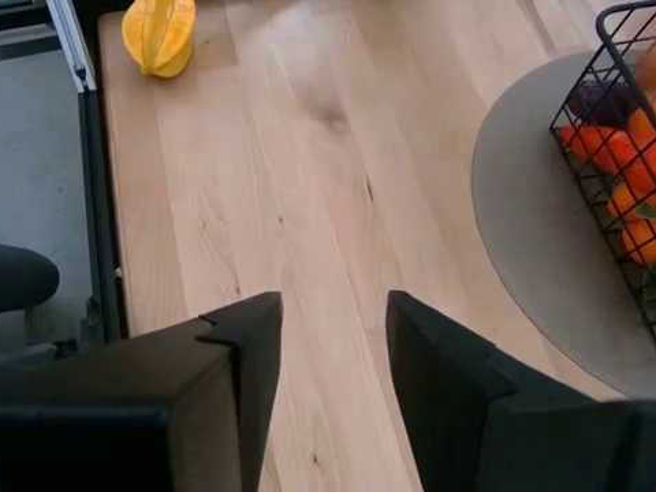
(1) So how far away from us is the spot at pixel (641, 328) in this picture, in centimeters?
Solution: About 39.6 centimeters
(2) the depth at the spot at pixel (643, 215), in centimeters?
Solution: About 36.1 centimeters
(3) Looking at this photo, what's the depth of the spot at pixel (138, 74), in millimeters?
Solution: About 454 millimeters
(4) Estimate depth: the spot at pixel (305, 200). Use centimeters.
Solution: About 41.3 centimeters
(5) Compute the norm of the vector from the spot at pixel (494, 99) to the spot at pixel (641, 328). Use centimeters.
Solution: About 25.2 centimeters
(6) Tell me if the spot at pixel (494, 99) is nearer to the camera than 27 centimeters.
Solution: No
